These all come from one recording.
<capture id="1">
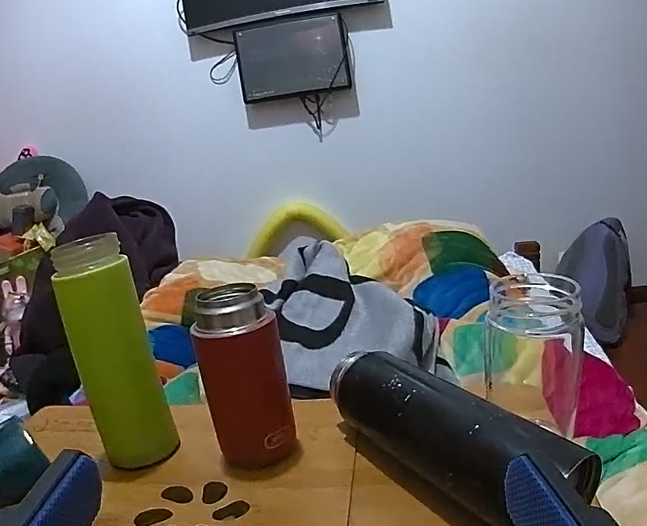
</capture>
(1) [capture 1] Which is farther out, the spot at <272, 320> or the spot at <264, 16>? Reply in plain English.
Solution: The more distant is the spot at <264, 16>.
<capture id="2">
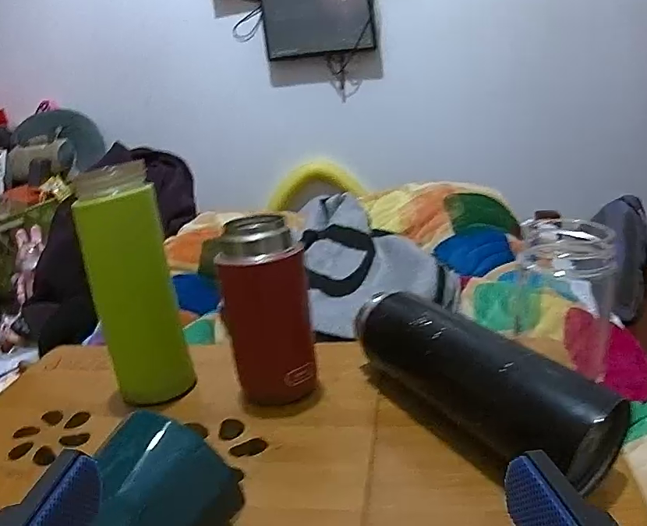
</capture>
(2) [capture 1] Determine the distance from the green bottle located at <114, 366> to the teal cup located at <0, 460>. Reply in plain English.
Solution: 0.109 metres
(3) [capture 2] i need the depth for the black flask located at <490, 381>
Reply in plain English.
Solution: Maybe 0.242 metres.
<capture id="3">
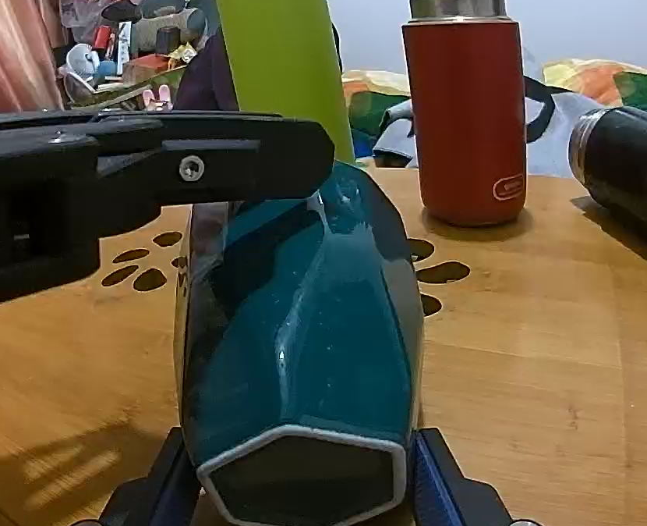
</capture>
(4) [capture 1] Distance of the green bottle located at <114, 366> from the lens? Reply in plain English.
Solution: That's 0.320 metres.
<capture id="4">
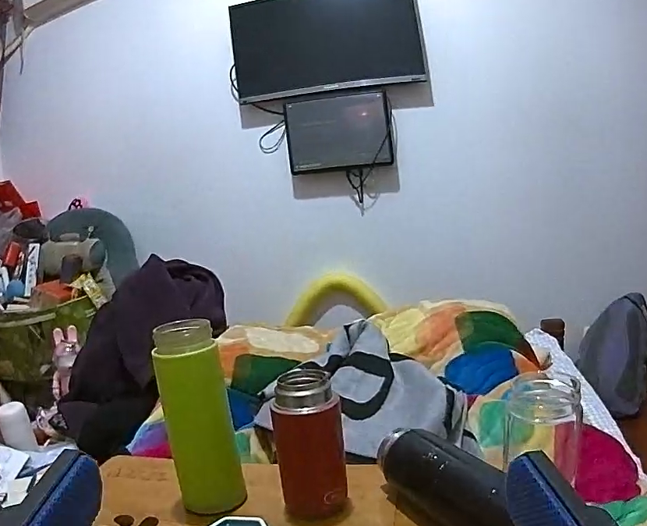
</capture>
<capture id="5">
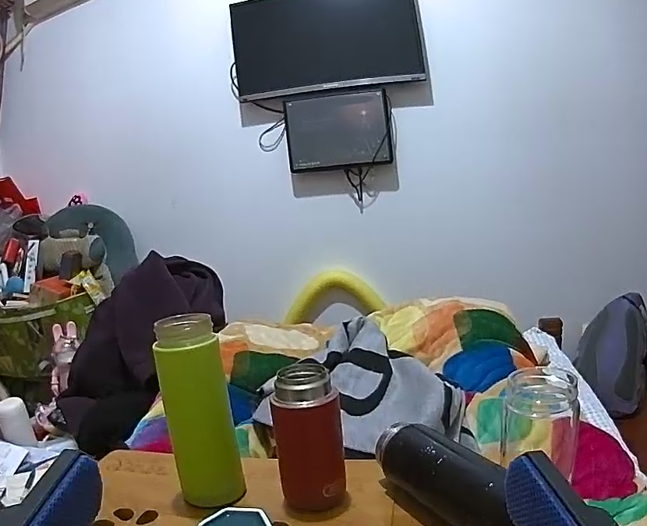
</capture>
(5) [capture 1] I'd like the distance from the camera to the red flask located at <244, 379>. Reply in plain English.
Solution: Roughly 0.309 metres.
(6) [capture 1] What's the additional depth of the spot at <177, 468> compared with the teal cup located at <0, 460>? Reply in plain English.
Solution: 0.089 metres more distance.
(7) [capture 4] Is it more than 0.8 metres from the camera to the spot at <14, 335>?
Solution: yep
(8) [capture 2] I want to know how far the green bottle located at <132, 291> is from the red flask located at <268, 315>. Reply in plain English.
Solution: Somewhere around 0.101 metres.
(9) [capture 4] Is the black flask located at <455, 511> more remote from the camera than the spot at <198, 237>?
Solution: nope
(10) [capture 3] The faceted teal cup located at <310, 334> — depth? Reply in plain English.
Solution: 0.092 metres.
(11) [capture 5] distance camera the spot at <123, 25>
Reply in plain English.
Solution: Approximately 1.905 metres.
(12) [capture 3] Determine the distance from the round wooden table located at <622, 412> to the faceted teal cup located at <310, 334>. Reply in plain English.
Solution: I get 0.107 metres.
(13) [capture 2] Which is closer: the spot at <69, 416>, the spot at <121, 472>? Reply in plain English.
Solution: Looks like the spot at <121, 472>.
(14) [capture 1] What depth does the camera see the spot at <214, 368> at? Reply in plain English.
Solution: Its depth is about 0.310 metres.
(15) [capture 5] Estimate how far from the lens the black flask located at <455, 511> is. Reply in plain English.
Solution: Looks like 0.320 metres.
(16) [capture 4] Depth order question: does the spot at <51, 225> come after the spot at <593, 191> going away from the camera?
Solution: yep
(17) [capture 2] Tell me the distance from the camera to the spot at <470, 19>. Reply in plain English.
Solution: It's roughly 1.563 metres from the lens.
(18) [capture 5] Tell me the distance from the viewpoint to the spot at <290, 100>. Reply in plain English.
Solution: 1.812 metres, roughly.
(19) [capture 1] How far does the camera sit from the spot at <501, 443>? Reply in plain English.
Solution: 0.228 metres from the camera.
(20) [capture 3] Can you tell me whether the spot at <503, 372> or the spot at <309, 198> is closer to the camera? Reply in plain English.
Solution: The spot at <309, 198> is closest.
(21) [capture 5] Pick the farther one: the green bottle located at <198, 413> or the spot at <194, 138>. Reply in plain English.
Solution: That's the spot at <194, 138>.
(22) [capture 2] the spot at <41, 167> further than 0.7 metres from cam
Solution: yep
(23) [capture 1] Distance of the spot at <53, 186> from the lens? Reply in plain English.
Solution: Close to 1.771 metres.
